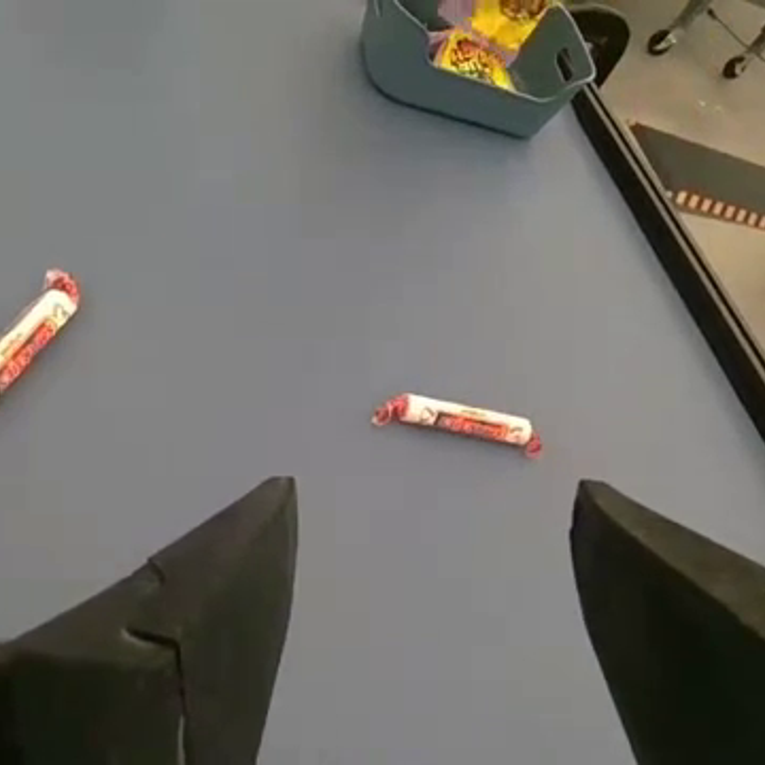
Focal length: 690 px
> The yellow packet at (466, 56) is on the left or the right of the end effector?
Right.
